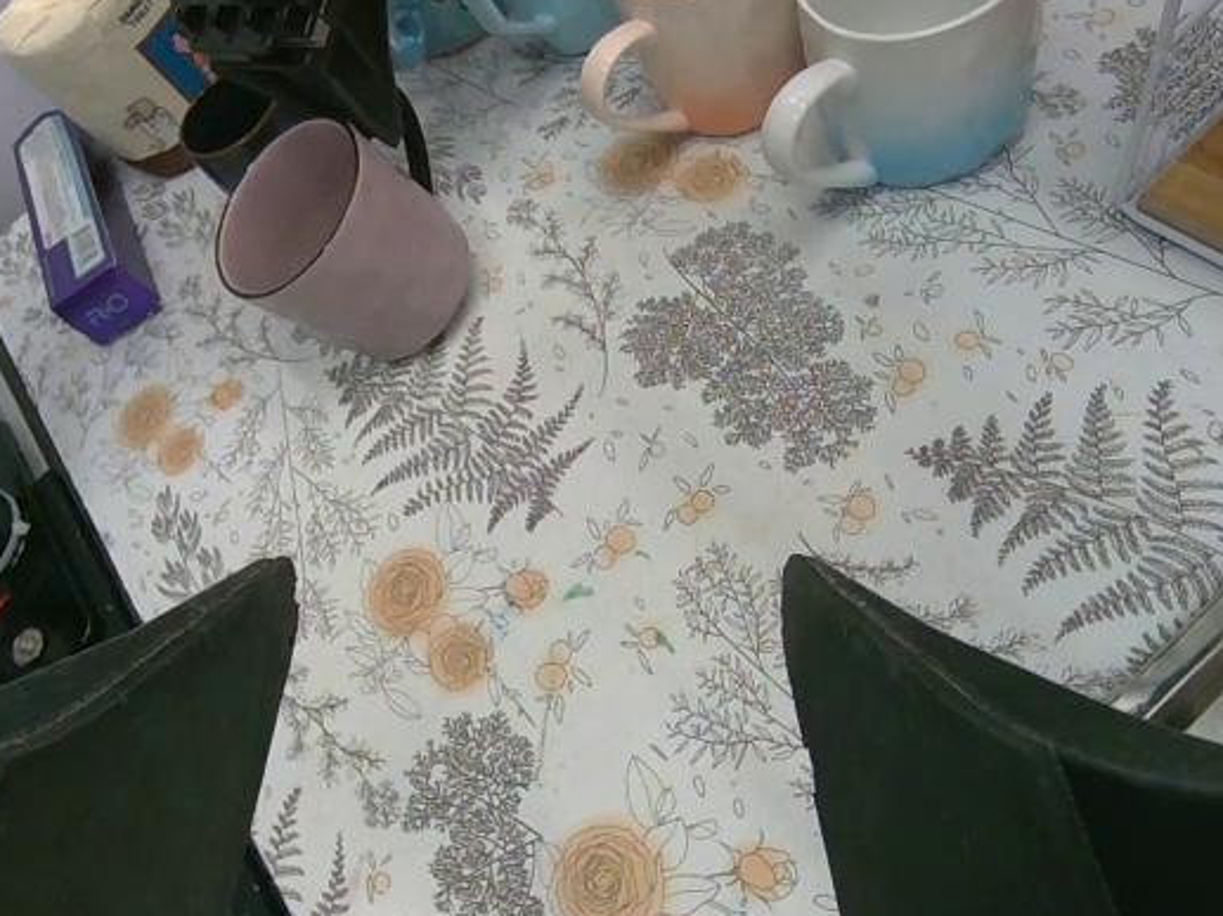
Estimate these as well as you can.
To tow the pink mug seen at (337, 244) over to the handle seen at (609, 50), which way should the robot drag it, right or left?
right
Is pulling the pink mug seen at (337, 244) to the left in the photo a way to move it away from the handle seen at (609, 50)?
yes
